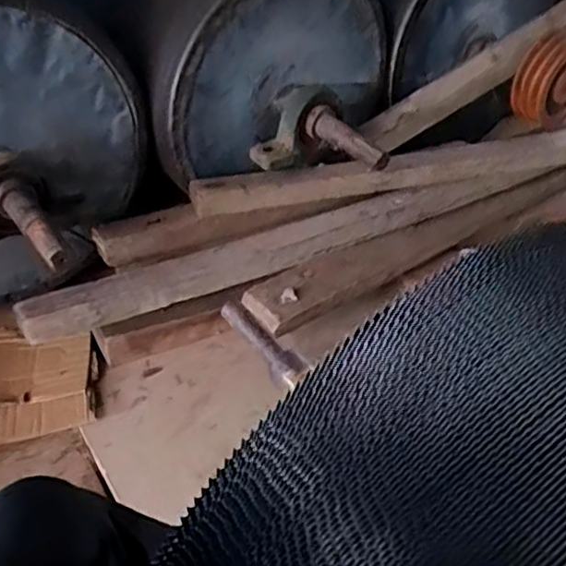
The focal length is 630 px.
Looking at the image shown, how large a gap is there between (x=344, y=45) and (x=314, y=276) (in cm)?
51.4

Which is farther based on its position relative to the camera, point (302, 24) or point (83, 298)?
point (302, 24)

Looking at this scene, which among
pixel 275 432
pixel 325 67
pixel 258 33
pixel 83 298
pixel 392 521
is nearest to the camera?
pixel 392 521

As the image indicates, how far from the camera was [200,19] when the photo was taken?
1147 millimetres

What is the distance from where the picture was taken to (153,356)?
1.266m

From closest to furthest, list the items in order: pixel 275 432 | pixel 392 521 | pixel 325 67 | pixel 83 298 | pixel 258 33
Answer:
1. pixel 392 521
2. pixel 275 432
3. pixel 83 298
4. pixel 258 33
5. pixel 325 67

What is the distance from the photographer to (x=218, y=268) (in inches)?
48.26

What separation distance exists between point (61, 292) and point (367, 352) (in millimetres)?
889

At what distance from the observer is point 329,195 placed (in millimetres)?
1371

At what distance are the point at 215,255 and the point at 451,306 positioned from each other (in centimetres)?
90.7

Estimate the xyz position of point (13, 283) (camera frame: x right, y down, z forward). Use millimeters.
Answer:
(-551, 2, 1290)

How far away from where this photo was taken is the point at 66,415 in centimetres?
110.9

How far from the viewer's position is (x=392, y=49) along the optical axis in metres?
1.475

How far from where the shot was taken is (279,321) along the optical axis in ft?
3.841

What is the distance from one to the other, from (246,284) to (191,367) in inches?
7.82

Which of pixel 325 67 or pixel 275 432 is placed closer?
pixel 275 432

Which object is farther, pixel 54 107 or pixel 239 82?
pixel 239 82

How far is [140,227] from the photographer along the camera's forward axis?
1231 millimetres

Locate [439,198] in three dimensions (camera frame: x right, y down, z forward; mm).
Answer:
(351, -191, 1420)

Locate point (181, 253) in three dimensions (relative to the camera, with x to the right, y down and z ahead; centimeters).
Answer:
(-20.8, -6.0, 129.5)

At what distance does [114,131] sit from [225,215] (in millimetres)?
270

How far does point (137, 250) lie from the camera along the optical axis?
1.239 m

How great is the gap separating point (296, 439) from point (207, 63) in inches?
38.94
